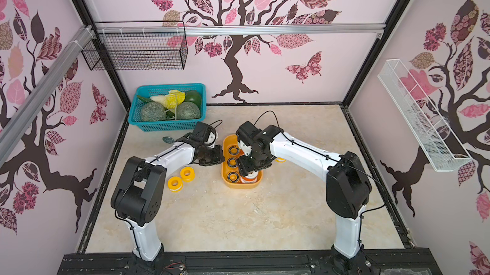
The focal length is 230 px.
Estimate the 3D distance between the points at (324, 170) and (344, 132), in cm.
70.2
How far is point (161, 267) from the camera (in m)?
0.693
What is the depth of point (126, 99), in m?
1.210
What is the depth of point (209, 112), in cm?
121.4
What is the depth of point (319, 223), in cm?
84.2
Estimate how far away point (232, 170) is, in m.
0.971
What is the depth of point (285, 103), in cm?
125.2
